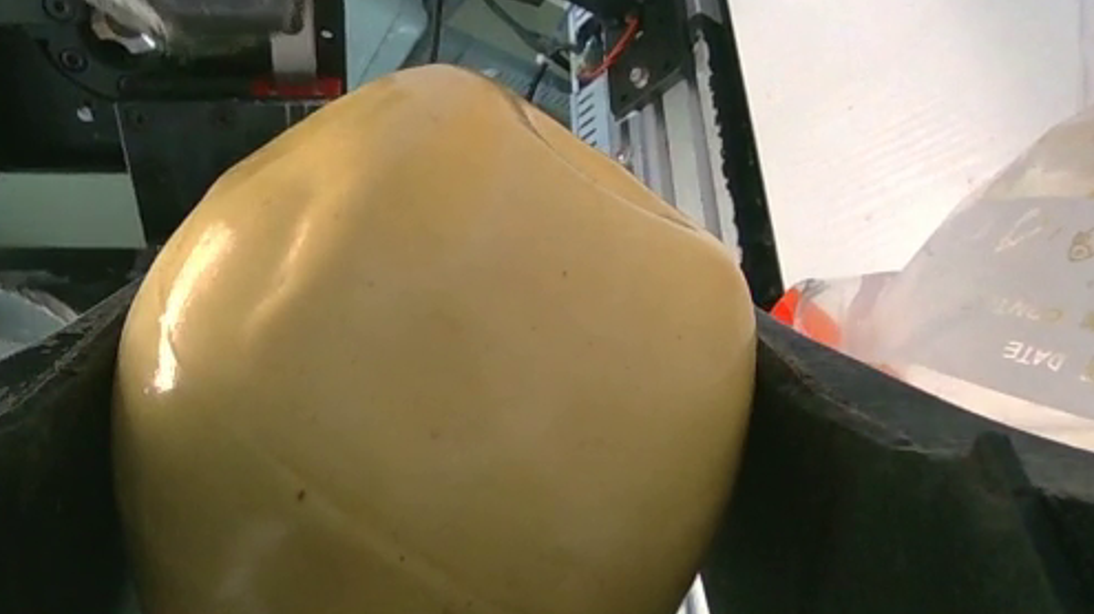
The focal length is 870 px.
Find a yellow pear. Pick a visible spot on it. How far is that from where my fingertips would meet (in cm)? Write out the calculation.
Where the fingertips would meet: pixel (426, 280), depth ≈ 14.9 cm
Yellow pear: pixel (438, 365), depth ≈ 8.2 cm
Forward = object depth − fingertip depth = 8.2 − 14.9 = -6.7 cm
Right of the fingertips ≈ 0.2 cm
Down from the fingertips ≈ 0.1 cm
Total distance = √(forward² + right² + down²) = √((-6.7)² + 0.2² + 0.1²) = 6.7 cm
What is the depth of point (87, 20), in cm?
18.9
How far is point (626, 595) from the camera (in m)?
0.08
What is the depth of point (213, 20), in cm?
9.4
